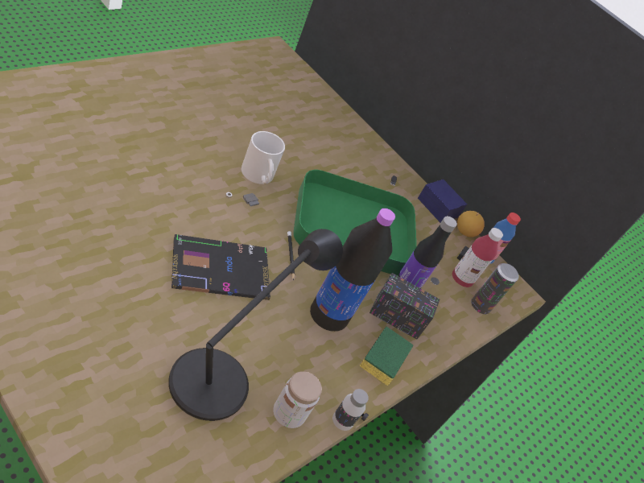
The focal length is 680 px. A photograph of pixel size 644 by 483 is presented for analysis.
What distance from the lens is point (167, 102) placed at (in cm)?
174.7

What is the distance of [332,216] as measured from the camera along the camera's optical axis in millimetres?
1663

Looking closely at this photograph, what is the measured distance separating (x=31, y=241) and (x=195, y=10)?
2811mm

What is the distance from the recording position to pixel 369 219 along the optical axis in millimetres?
1701

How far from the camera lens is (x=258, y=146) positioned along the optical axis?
166.9 centimetres

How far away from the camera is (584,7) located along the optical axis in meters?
1.550

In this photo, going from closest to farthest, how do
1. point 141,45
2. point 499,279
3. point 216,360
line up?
point 216,360, point 499,279, point 141,45

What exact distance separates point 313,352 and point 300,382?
0.185 m

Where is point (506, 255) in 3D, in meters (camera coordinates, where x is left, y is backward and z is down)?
(-0.515, -1.901, 0.039)

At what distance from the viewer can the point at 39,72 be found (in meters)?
1.659

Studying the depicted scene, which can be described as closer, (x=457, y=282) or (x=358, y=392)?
(x=358, y=392)

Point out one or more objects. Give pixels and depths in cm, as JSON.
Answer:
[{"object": "box", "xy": [442, 200], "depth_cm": 177.2}, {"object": "can", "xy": [494, 288], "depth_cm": 155.0}]

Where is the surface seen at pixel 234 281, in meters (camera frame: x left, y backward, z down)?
(0.181, -1.412, 0.082)

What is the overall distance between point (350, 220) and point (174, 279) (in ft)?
1.629

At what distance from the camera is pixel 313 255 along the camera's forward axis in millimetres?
1207

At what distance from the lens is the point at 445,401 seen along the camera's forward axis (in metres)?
2.246

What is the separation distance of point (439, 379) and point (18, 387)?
144.0 cm

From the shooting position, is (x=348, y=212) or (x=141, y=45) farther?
(x=141, y=45)
